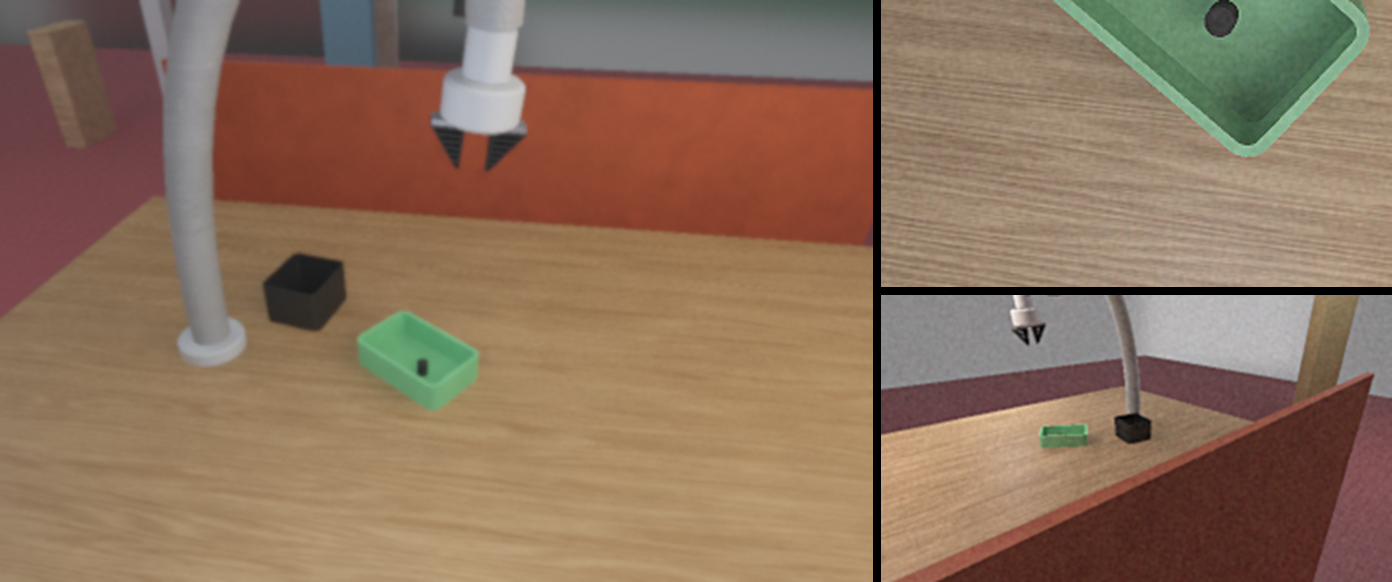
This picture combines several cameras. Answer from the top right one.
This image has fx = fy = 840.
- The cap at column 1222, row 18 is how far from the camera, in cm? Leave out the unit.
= 41.2
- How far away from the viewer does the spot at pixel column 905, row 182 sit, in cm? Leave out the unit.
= 51.1
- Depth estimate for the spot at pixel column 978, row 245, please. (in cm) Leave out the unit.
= 51.5
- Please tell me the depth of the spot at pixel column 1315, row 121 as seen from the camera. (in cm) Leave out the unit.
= 44.4
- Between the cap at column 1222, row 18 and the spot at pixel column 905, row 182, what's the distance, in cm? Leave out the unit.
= 21.6
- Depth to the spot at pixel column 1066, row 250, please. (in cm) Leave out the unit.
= 50.4
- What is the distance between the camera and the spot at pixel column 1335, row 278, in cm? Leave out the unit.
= 47.4
